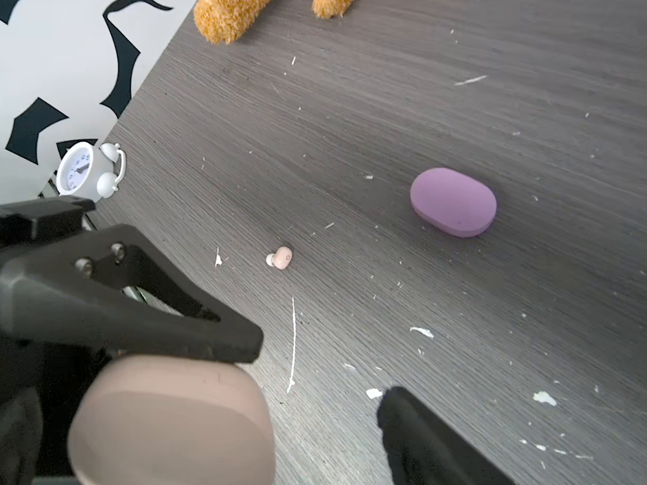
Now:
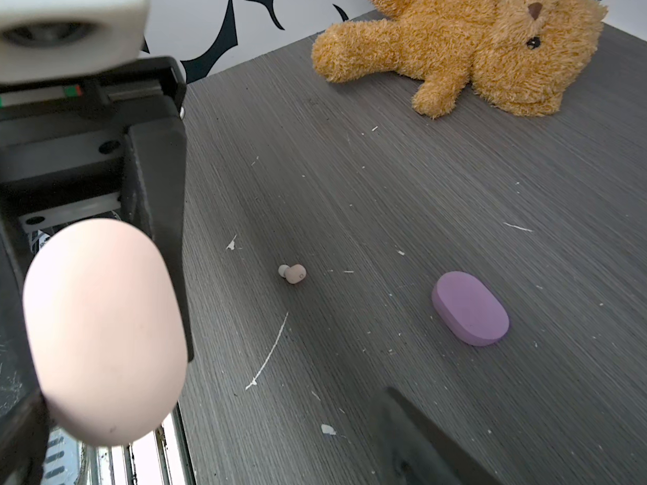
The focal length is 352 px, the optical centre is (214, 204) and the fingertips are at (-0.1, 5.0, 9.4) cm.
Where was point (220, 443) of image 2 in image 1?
[288, 455]
